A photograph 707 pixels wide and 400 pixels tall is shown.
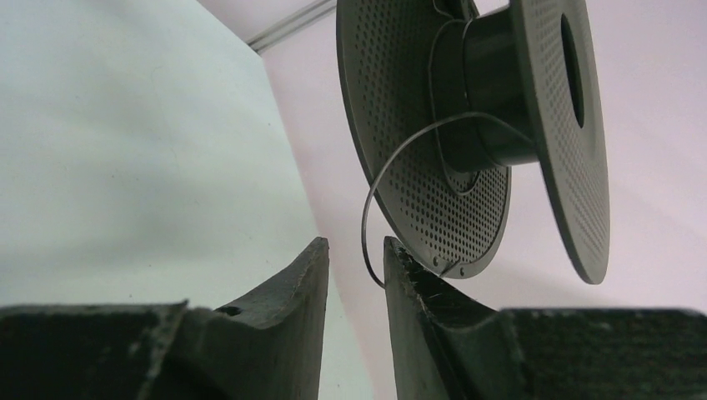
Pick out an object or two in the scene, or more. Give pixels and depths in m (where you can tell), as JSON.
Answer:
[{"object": "wire", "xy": [364, 225]}, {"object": "spool", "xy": [417, 125], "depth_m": 0.167}, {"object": "hub", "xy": [492, 75], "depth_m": 0.165}, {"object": "bench", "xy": [125, 125], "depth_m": 0.395}]

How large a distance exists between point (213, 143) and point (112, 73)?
0.16 meters

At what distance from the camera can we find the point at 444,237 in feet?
0.57

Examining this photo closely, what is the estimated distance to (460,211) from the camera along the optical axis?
0.637 ft

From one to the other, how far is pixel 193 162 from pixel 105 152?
5.13 inches

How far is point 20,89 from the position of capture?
0.30 metres

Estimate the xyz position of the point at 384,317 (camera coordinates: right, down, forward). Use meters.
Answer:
(0.062, 0.251, 0.779)

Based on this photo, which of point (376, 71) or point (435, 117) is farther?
point (435, 117)

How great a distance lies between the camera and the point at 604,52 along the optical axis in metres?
0.70

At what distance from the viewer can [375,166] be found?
141 mm

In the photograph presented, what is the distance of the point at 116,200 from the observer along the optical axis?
347mm

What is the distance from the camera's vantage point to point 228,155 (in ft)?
1.88

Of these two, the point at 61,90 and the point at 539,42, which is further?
the point at 61,90

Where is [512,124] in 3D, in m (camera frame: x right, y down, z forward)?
(0.073, -0.036, 0.166)

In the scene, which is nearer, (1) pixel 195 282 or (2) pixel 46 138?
(2) pixel 46 138

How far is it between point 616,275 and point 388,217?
0.72 m

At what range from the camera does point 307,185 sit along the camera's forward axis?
861 millimetres

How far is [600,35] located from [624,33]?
0.135 feet
